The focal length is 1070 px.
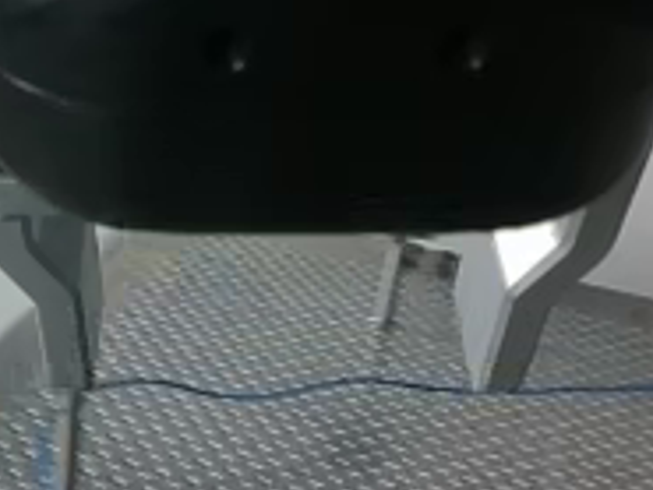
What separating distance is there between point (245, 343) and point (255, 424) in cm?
10.1

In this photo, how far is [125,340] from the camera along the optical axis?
77.1cm

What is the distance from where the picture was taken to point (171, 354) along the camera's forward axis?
0.77m

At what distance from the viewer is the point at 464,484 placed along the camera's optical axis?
2.248ft

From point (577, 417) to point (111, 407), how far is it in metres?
0.33

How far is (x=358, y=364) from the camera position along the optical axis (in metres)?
0.79

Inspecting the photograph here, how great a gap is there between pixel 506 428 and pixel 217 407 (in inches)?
7.85

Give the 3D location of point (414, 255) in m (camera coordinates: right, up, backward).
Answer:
(0.078, -0.010, -0.969)

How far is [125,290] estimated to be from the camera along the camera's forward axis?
2.739ft

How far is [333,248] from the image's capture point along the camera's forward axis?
95.8 centimetres

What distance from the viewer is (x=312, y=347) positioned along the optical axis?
31.61 inches

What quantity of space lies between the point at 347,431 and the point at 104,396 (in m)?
0.17

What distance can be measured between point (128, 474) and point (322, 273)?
32.4 cm

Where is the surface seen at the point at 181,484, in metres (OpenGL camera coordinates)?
(-0.087, -0.145, -0.635)

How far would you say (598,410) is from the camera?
788 mm

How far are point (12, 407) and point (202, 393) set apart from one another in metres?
0.13

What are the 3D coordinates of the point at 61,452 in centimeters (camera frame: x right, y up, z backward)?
(-14.1, -11.1, -55.8)

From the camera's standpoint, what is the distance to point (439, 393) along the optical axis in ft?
2.54
